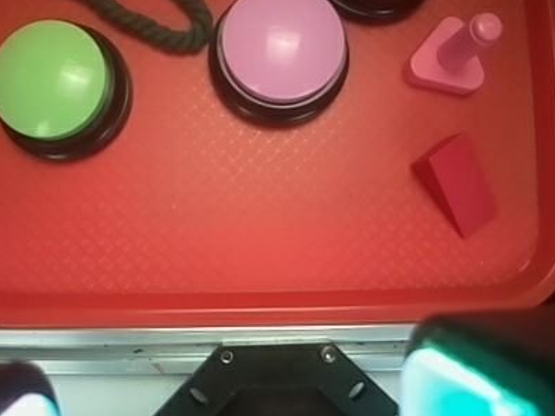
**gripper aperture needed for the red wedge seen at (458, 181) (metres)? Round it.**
roughly 0.04 metres

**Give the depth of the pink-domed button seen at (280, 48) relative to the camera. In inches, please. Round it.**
10 inches.

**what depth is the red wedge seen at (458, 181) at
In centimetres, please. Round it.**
Roughly 28 centimetres.

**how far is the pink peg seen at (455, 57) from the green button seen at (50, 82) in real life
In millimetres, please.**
Approximately 235 millimetres.

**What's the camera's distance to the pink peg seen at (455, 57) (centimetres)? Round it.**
The depth is 27 centimetres.

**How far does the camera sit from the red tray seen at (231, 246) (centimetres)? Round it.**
28 centimetres, roughly.

